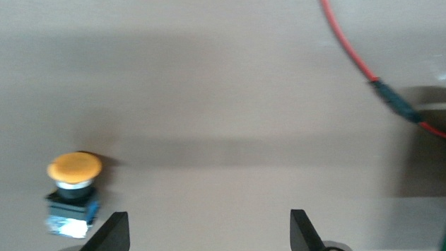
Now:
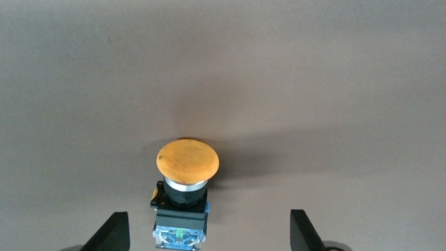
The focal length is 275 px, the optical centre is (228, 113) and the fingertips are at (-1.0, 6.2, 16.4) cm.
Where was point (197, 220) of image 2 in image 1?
[80, 212]
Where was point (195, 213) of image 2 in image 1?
[78, 206]
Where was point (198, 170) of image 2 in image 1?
[81, 174]
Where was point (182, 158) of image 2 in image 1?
[71, 165]
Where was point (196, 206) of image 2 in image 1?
[82, 202]
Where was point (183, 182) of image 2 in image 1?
[69, 182]
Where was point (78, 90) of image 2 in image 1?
out of view
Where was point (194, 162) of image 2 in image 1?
[79, 169]
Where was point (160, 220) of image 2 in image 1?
[53, 211]
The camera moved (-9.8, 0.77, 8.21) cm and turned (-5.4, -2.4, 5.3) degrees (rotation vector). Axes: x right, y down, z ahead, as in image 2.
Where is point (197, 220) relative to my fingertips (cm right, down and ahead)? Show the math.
In image 1: (80, 212)
Lens distortion: small
With the camera's turn undone = (80, 212) rotated by (5.4, 2.4, -5.3) degrees = (107, 194)
Disparity in x = 107 − 197 = -90 px
Pixels from centre = 107 − 228 = -121 px
Depth = (focal length × move right − pixels from centre × move ahead) ÷ disparity = (275 × (-9.8) − (-121) × 8.21) ÷ (-90) = (-2695 − (-993.41)) ÷ (-90) = -1701.59 ÷ (-90) = 18.9 cm
Right of the camera = (x − centre x) × depth ÷ focal length = (197 − 228) × 18.9 ÷ 275 = -2.1 cm
Down from the camera = (y − centre y) × depth ÷ focal length = (220 − 113) × 18.9 ÷ 275 = 7.4 cm
Offset = (right, down, depth) − fingertips = (-2.1, 7.4, 18.9) − (-1.0, 6.2, 16.4) = (-1.1, 1.2, 2.5) cm
Between the fingers? no
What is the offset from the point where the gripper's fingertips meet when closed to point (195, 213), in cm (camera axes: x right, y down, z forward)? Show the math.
In image 1: (78, 206)
Lens distortion: small
With the camera's turn undone = (78, 206) rotated by (5.4, 2.4, -5.3) degrees = (104, 189)
Disparity in x = 104 − 195 = -91 px
Pixels from centre = 104 − 228 = -124 px
Depth = (focal length × move right − pixels from centre × move ahead) ÷ disparity = (275 × (-9.8) − (-124) × 8.21) ÷ (-91) = (-2695 − (-1018.04)) ÷ (-91) = -1676.96 ÷ (-91) = 18.4 cm
Right of the camera = (x − centre x) × depth ÷ focal length = (195 − 228) × 18.4 ÷ 275 = -2.2 cm
Down from the camera = (y − centre y) × depth ÷ focal length = (213 − 113) × 18.4 ÷ 275 = 6.7 cm
Offset = (right, down, depth) − fingertips = (-2.2, 6.7, 18.4) − (-1.0, 6.2, 16.4) = (-1.2, 0.5, 2.0) cm
Between the fingers? no
